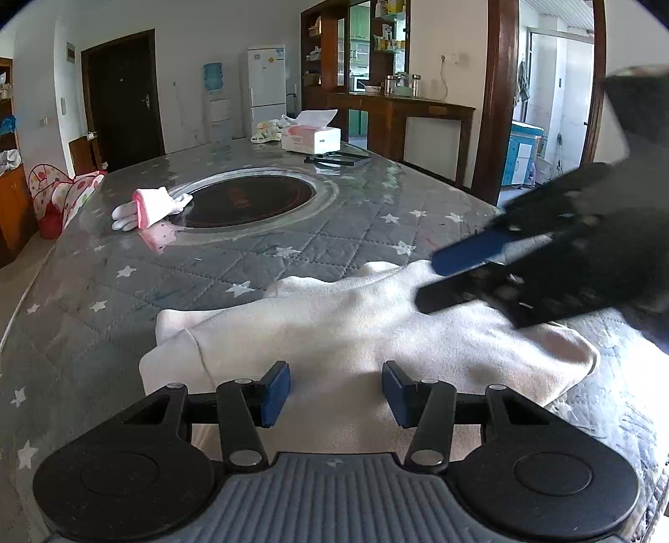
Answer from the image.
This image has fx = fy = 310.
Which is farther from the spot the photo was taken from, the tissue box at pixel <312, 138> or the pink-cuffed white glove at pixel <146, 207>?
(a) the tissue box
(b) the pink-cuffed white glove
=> a
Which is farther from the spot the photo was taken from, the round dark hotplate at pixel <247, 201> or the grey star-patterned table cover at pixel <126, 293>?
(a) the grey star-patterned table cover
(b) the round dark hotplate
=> b
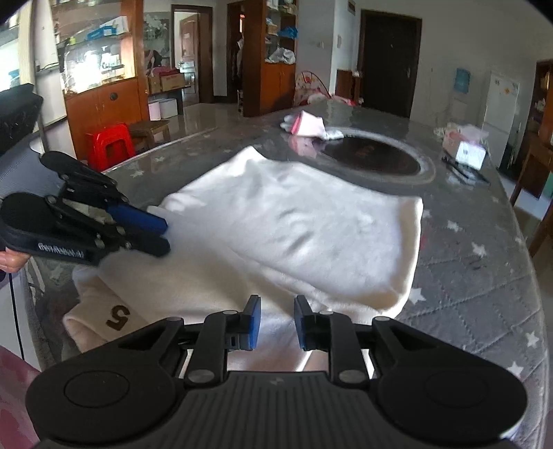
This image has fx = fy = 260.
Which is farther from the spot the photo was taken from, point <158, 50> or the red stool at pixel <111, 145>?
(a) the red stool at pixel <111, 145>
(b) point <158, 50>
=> b
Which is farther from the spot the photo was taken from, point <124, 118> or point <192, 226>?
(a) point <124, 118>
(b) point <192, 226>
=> a
